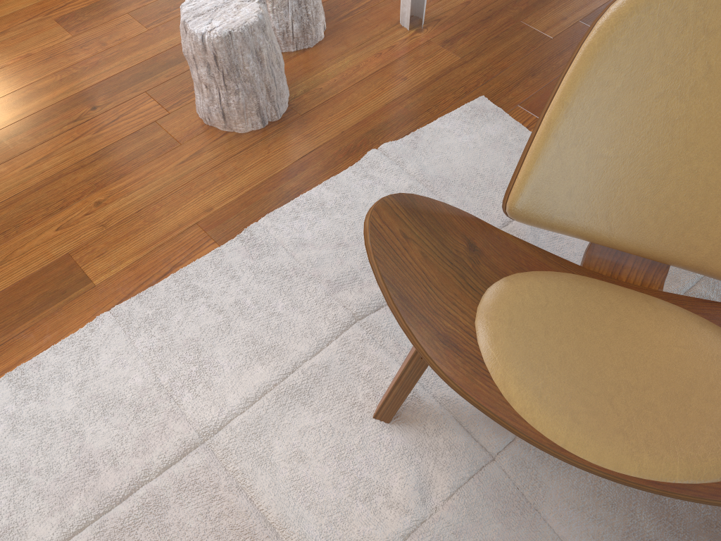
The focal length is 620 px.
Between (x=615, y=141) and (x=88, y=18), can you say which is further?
(x=88, y=18)

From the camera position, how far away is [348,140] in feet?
6.20

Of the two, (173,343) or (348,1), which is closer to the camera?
(173,343)

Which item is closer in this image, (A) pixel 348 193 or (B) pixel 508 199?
(B) pixel 508 199

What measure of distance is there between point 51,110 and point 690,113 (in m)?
1.79

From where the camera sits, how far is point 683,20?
3.60 ft

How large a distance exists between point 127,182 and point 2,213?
13.2 inches

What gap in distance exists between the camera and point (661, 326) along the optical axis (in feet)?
3.82

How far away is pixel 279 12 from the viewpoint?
2034 millimetres

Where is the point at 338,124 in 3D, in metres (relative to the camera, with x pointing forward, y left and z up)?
(1.93, 0.07, 0.45)

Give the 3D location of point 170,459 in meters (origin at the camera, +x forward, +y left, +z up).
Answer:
(1.29, 0.39, -0.39)

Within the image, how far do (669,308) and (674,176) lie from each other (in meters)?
0.25

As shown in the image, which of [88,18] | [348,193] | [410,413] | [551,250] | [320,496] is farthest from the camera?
[88,18]

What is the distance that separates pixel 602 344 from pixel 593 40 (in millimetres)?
546

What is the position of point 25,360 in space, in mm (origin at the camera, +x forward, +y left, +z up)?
(1447, 776, -208)

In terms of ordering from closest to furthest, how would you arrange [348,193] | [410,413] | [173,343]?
1. [410,413]
2. [173,343]
3. [348,193]

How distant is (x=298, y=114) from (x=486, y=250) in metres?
0.99

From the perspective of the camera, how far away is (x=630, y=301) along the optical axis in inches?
48.3

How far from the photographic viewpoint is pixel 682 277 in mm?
1585

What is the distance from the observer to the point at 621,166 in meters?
1.21

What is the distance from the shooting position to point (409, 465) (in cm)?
130

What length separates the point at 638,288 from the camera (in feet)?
4.18

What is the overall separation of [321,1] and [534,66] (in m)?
0.77
